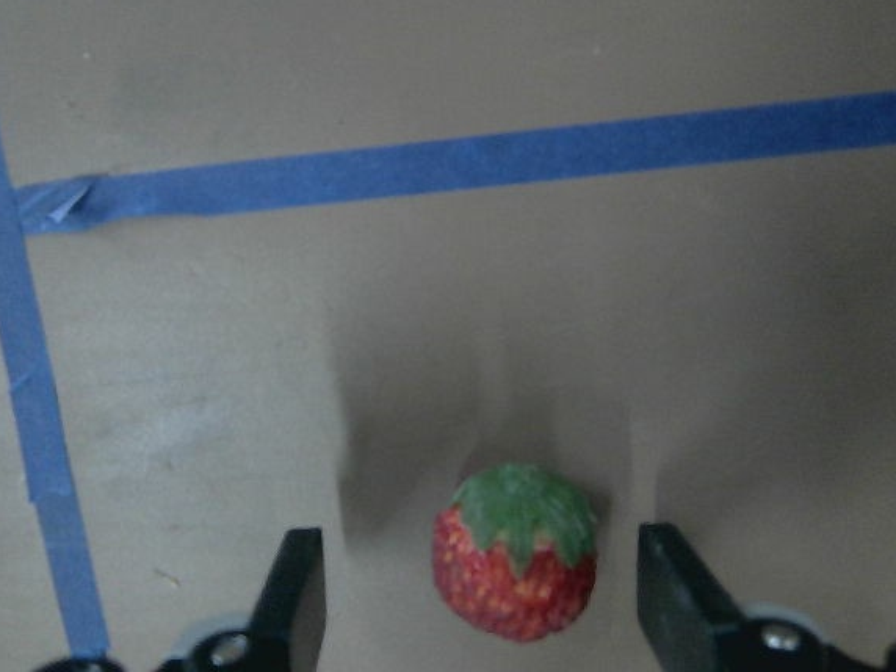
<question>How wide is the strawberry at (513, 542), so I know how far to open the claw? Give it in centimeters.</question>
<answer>3.1</answer>
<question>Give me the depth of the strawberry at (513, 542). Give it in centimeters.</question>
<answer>13.2</answer>
